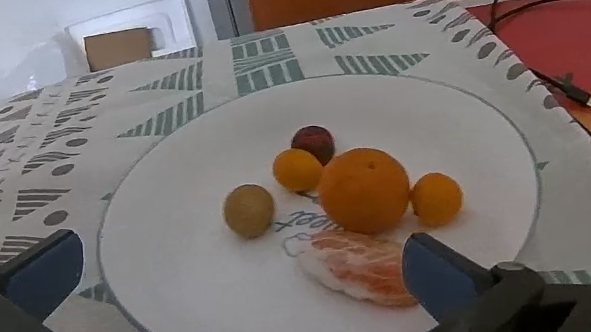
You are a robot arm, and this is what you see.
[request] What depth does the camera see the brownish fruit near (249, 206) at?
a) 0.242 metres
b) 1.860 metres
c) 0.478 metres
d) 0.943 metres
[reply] a
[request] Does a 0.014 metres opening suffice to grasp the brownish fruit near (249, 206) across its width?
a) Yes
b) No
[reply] b
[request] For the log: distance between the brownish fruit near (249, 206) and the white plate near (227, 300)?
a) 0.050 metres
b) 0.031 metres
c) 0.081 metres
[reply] a
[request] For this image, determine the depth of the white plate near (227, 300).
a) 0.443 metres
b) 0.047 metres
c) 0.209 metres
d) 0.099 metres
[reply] c
